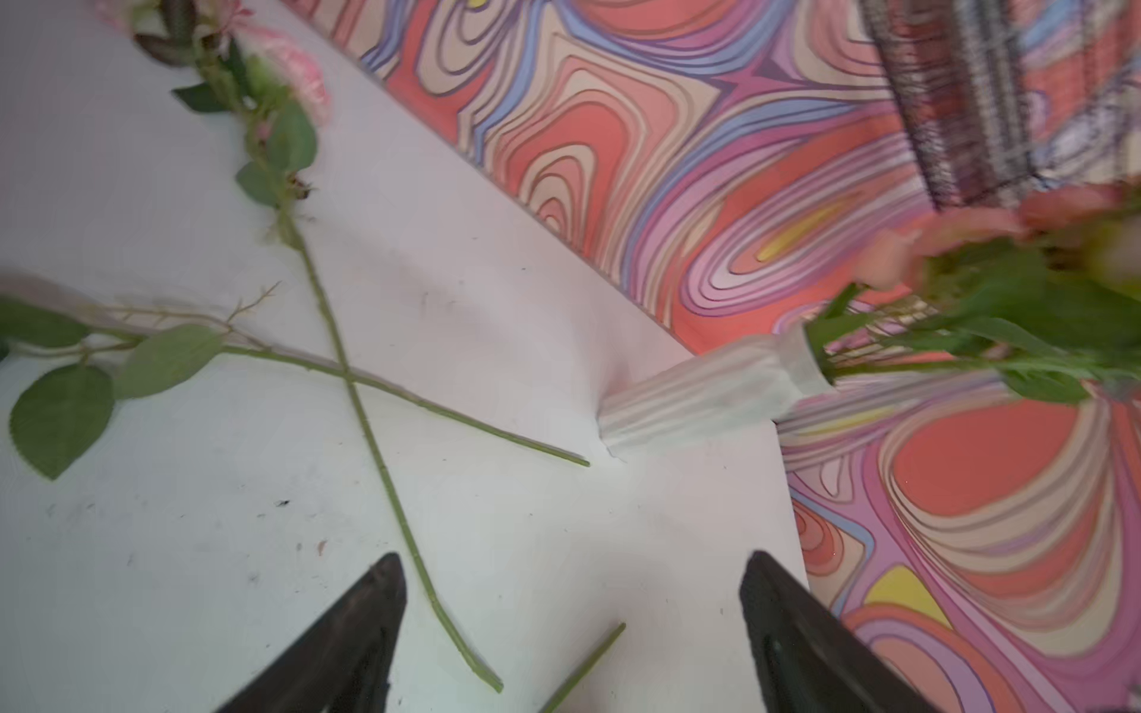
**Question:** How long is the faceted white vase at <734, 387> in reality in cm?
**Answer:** approximately 23.2 centimeters

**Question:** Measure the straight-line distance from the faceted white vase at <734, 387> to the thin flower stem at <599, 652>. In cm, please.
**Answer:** approximately 26.1 centimeters

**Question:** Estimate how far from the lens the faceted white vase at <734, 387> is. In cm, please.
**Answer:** approximately 37.1 centimeters

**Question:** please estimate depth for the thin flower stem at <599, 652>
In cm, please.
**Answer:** approximately 36.9 centimeters

